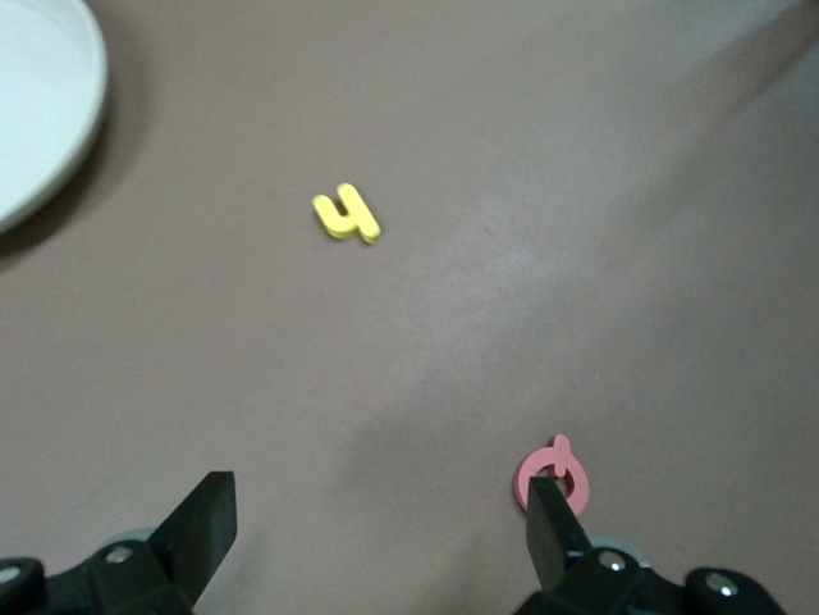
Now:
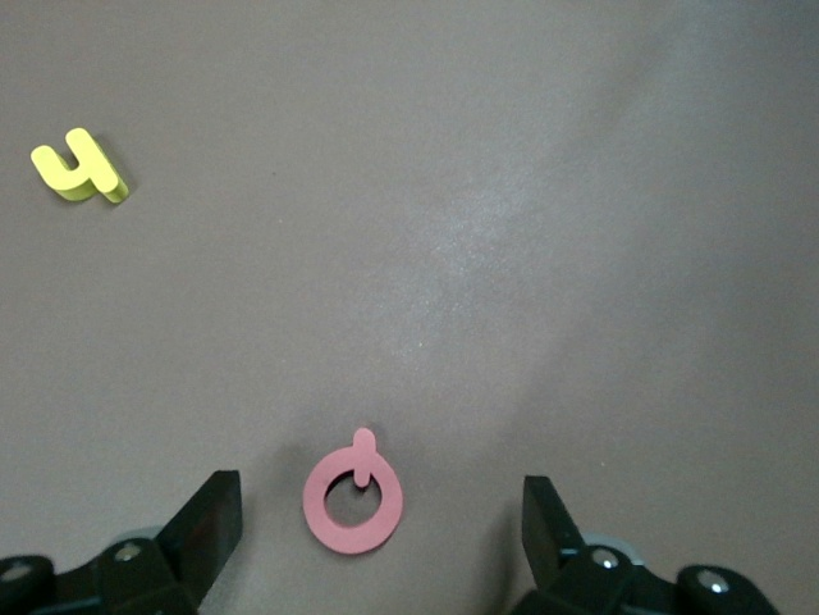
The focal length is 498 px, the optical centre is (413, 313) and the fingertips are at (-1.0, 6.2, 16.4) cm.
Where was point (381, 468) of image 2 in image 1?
[574, 465]
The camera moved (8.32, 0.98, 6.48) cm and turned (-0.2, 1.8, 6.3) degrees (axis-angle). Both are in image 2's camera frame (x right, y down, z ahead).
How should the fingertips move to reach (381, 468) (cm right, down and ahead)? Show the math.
Match in image 1: (574, 465)
Lens distortion: small
With the camera's turn undone = (574, 465) rotated by (0.2, -1.8, -6.3) degrees = (572, 444)
Shift in x = 572 - 381 = 191 px
Pixels from centre = 572 - 413 = 159 px
Depth = (focal length * move right - pixels from centre * move ahead) / shift = (498 * 8.32 - 159 * 6.48) / 191 = (4143.36 - 1030.32) / 191 = 3113.04 / 191 = 16.3 cm
Right of the camera = (x - centre x) * depth / focal length = (381 - 413) * 16.3 / 498 = -1.0 cm
Down from the camera = (y - centre y) * depth / focal length = (468 - 313) * 16.3 / 498 = 5.1 cm
Offset = (right, down, depth) - fingertips = (-1.0, 5.1, 16.3) - (-1.0, 6.2, 16.4) = (0.0, -1.1, -0.1) cm
Is that point where the fingertips would close? maybe
